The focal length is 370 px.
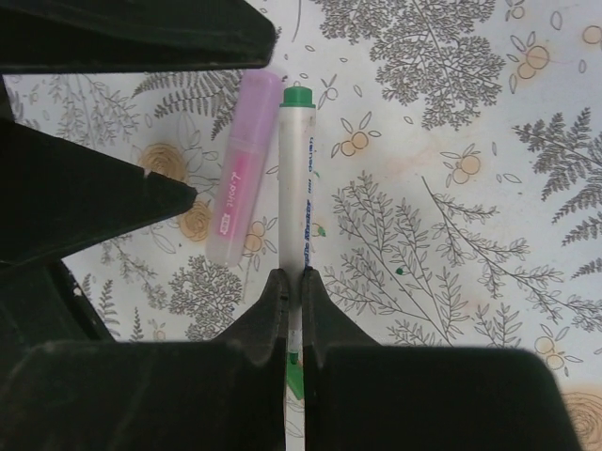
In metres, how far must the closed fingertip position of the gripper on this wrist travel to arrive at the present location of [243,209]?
0.09

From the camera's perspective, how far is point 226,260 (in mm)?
231

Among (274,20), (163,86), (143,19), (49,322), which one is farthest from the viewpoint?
(49,322)

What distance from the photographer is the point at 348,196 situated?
0.710 ft

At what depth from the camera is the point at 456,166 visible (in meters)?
0.20

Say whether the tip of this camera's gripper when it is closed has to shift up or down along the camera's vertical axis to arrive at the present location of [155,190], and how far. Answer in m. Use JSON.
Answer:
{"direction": "up", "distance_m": 0.037}

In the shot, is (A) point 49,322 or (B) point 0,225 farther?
(A) point 49,322

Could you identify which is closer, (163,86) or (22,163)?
(22,163)

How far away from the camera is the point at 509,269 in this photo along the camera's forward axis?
0.20 metres

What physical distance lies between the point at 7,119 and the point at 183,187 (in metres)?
0.07

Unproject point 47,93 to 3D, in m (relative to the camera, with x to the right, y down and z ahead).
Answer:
(-0.187, -0.100, 0.268)

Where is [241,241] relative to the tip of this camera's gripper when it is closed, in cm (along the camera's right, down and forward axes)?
(-3.6, -1.2, 8.0)

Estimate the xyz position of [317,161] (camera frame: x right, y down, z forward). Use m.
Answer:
(0.010, -0.041, 0.219)

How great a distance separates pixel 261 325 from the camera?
0.286 ft

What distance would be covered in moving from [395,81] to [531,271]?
0.12 meters

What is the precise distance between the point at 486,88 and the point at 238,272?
0.18 m

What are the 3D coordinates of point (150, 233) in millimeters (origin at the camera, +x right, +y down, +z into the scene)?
(-105, 3, 258)

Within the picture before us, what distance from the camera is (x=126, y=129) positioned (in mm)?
253

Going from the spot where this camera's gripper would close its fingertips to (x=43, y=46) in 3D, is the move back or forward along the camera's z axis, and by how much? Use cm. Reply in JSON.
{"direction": "back", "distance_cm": 8.4}

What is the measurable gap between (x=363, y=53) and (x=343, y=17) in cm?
2.3

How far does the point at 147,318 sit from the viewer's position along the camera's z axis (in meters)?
0.27

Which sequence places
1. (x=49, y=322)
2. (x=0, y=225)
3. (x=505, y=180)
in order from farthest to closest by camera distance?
(x=49, y=322) > (x=505, y=180) > (x=0, y=225)

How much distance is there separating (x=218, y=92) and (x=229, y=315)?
14.5 centimetres

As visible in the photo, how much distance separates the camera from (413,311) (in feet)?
0.70

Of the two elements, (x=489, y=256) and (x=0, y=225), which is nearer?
(x=0, y=225)

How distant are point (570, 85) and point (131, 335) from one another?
12.35 inches

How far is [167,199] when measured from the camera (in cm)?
17.0
